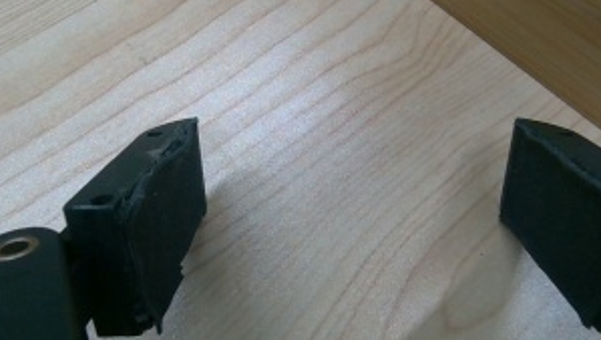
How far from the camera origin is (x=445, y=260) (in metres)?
0.096

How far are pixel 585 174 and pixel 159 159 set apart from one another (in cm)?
6.9

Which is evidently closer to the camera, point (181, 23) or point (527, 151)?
point (527, 151)

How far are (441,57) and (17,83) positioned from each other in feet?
0.379

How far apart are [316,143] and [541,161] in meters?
0.052

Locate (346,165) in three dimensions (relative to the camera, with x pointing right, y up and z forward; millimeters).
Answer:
(11, 1, 107)

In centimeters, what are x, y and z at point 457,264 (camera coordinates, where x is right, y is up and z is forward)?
(3.5, -2.1, 9.6)

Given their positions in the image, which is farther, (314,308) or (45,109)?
(45,109)

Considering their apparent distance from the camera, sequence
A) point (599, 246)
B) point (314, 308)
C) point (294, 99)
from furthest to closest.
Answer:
point (294, 99), point (314, 308), point (599, 246)

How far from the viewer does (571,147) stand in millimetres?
73

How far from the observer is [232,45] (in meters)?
0.123

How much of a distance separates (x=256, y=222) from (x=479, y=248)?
51mm

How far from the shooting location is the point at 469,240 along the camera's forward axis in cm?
9.8

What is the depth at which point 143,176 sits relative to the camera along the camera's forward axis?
0.071m

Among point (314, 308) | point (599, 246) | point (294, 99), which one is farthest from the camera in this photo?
point (294, 99)

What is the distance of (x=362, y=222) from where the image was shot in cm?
10.1

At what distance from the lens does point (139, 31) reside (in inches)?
4.97

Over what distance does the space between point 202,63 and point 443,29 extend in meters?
0.069

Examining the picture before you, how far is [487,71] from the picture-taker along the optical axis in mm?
116

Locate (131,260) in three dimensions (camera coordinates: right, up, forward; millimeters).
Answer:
(-25, -13, 66)

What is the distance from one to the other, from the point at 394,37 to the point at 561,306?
8.0cm

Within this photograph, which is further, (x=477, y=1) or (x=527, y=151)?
(x=477, y=1)

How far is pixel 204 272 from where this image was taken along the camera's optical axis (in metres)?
0.098
